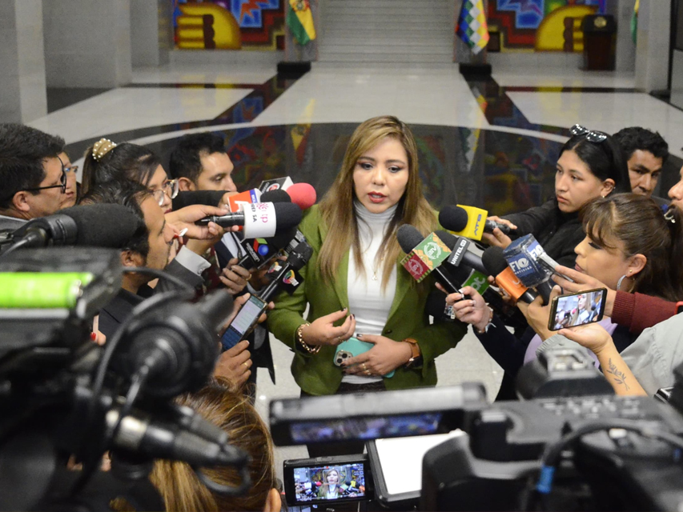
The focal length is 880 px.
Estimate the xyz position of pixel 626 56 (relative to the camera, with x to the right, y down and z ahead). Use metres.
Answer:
(5.53, -3.88, 16.79)

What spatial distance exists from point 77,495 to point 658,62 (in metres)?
14.4

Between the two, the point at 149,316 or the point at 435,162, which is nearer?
the point at 149,316

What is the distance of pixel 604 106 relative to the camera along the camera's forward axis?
1206 centimetres

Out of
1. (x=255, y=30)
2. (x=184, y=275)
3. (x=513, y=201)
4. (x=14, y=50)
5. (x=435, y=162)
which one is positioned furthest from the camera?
(x=255, y=30)

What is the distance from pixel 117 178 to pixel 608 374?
5.79ft

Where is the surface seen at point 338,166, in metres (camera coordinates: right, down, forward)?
(-0.03, -0.83, 8.11)

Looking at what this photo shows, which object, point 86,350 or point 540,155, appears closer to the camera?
point 86,350

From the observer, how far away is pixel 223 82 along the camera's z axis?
14963 millimetres

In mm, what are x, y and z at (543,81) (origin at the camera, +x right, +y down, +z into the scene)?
(3575, -3101, 15409)

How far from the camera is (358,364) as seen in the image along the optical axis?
8.03 ft

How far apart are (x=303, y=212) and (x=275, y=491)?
1512mm

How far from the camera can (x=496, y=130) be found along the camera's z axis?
1011 centimetres

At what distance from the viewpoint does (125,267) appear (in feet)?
2.70

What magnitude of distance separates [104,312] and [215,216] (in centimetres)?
39

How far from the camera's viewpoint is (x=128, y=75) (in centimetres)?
1506

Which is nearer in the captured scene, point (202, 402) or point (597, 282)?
point (202, 402)

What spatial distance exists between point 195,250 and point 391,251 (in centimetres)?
60

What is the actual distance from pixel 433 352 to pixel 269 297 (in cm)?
50

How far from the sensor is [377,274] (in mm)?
2496

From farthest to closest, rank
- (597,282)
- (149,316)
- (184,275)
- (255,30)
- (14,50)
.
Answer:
(255,30)
(14,50)
(184,275)
(597,282)
(149,316)

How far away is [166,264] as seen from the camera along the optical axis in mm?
2392

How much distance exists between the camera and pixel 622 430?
2.21 feet
